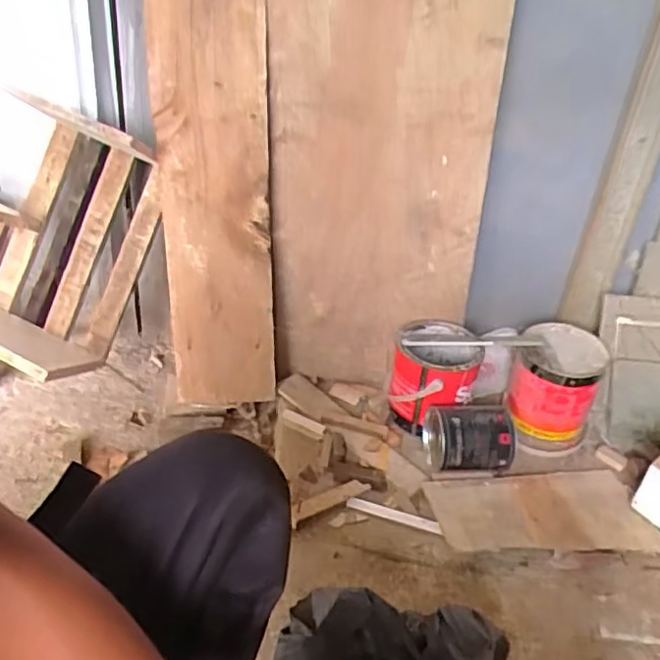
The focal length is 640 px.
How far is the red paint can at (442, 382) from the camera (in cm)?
115.1
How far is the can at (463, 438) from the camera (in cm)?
106.8
